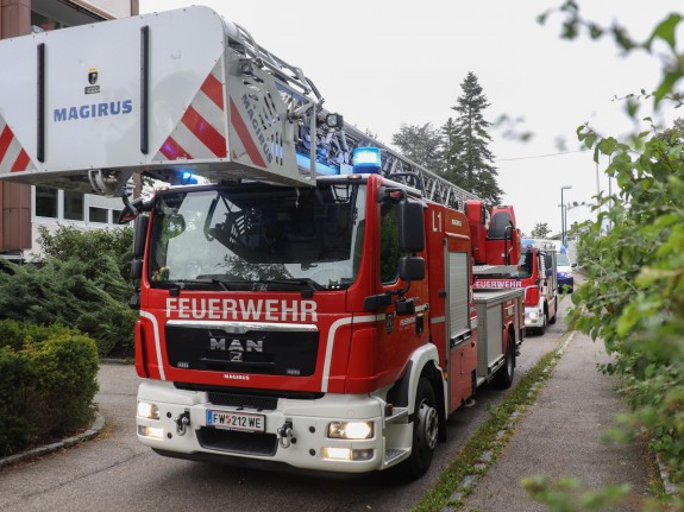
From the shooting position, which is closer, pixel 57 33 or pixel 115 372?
pixel 57 33

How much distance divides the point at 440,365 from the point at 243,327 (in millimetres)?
2115

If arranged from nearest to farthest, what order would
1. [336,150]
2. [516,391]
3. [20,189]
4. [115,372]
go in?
[336,150] < [516,391] < [115,372] < [20,189]

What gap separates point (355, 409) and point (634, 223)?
87.8 inches

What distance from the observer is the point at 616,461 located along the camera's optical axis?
5692 millimetres

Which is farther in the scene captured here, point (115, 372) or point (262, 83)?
point (115, 372)

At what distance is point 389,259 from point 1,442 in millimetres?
3894

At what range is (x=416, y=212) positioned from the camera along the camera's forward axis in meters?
4.68

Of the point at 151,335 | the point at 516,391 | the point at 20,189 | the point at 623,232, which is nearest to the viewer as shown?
the point at 623,232

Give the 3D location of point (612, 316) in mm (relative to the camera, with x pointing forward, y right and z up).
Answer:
(3920, 1714, -385)

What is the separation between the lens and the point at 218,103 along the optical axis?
154 inches

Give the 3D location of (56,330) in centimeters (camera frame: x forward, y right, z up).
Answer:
(703, -322, -85)

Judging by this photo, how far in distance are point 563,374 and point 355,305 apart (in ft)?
23.7

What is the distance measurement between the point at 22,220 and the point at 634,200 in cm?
1874

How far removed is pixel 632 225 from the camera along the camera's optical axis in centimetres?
398

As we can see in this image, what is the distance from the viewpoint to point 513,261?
29.1 ft

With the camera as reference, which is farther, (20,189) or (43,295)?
(20,189)

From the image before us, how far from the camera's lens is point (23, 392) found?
5789 mm

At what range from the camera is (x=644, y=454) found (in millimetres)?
5818

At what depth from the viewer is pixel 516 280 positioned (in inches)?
560

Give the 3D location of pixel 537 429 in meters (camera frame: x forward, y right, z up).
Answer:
(6.91, 2.18, -1.94)

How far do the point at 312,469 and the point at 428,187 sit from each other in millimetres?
4718

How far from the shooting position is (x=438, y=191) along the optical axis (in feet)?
28.1
